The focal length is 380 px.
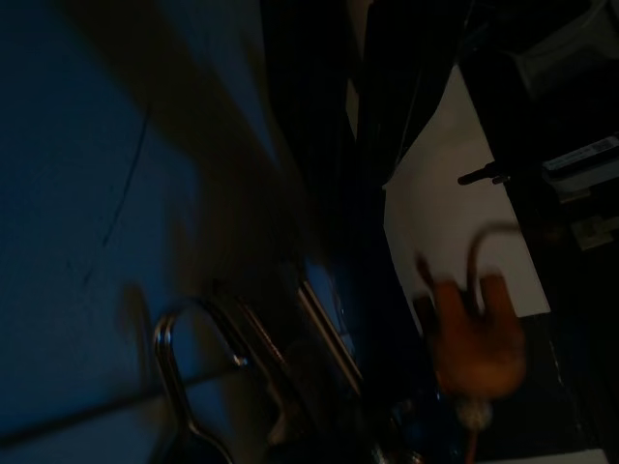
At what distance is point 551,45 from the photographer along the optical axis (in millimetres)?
174

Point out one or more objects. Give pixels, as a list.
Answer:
- orange charm (475, 344)
- metal hook (168, 365)

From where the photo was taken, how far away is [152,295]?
0.237 ft

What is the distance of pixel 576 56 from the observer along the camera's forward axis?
166 millimetres

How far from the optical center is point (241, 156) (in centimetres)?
12.3

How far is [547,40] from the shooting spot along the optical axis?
0.172 metres
